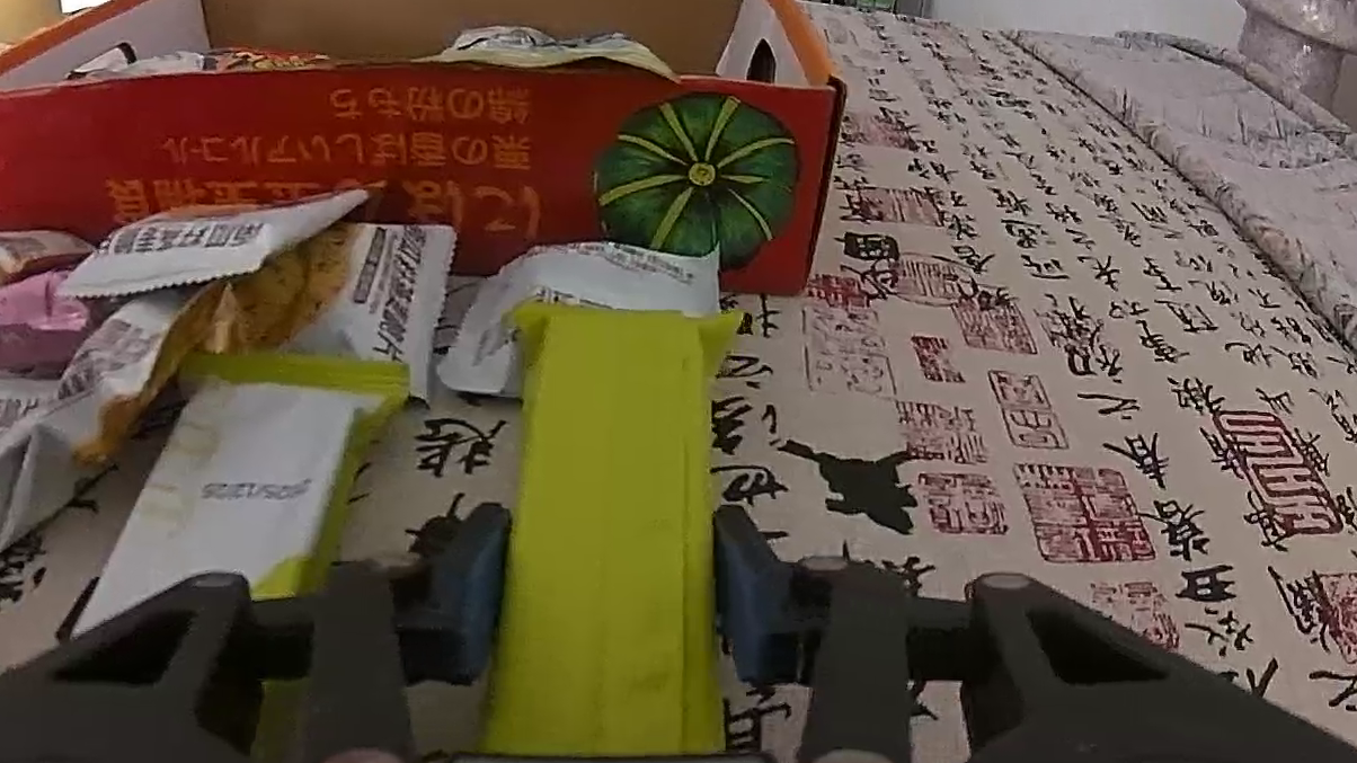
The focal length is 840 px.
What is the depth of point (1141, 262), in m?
0.303
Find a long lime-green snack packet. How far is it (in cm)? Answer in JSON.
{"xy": [605, 641], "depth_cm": 11.2}
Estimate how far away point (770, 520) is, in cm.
18.4
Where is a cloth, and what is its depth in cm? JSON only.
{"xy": [1037, 362], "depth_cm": 23.9}
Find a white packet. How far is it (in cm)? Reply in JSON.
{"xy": [611, 275], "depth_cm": 23.2}
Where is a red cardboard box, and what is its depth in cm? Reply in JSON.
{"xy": [706, 159], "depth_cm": 23.6}
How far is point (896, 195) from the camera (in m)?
0.338
